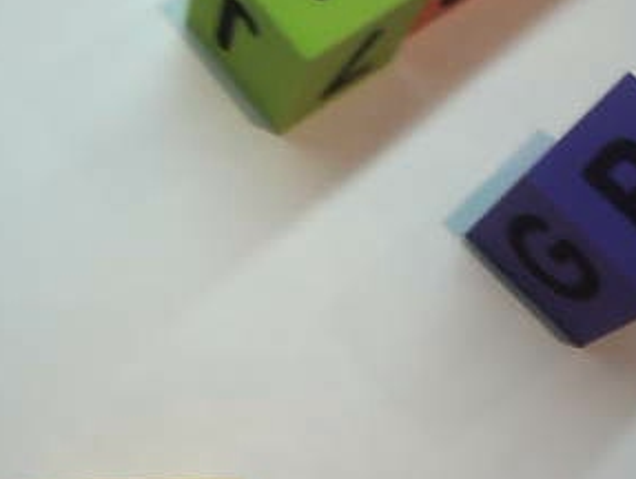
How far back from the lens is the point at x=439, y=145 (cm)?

The estimated depth of the point at x=439, y=145 from the camera is 32.9cm.

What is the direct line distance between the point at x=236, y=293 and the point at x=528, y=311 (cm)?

In the real scene, the point at x=236, y=293 and the point at x=528, y=311 are separated by 9.1cm, point to point.

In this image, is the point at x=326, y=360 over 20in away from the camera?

no

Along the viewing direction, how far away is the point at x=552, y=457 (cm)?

Measured from the camera, the point at x=552, y=457 is 30.0cm away.

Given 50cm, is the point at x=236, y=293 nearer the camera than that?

yes

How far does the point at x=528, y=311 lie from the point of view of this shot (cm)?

From where the picture was taken, the point at x=528, y=311 is about 31.4cm away.

